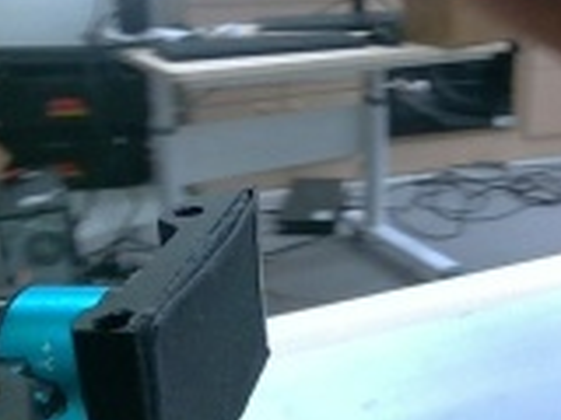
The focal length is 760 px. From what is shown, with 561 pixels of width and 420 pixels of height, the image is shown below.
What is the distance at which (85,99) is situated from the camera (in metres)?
2.810

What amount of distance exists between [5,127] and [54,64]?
0.910 ft

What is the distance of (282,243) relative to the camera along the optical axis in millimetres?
2387

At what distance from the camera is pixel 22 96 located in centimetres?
278.7

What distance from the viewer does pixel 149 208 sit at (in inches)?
108.55

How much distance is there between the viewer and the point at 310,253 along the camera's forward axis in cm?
229.9

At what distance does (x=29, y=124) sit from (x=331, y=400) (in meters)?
2.594

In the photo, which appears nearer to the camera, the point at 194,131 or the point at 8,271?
the point at 8,271

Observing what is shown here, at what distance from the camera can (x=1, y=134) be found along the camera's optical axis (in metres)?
2.822

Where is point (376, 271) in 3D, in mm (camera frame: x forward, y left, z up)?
(2163, -278, -175)

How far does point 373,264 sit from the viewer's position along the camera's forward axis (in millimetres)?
2214

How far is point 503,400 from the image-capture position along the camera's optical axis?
395mm

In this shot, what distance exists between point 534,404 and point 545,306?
4.63 inches

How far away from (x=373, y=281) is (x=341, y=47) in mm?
715

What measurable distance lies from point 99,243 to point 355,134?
0.855m

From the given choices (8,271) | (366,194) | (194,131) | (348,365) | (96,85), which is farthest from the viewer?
(96,85)

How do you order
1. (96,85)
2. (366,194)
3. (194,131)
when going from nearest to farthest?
(194,131), (366,194), (96,85)

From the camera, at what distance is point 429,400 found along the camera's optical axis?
0.401m

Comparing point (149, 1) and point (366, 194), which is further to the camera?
point (366, 194)

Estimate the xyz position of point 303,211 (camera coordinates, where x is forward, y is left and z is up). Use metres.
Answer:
(2.471, -0.081, -0.005)

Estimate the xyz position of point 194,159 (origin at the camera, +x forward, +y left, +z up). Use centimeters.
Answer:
(190.3, 19.7, 12.3)

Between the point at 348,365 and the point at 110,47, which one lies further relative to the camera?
the point at 110,47

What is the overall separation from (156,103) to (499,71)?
164.3 centimetres
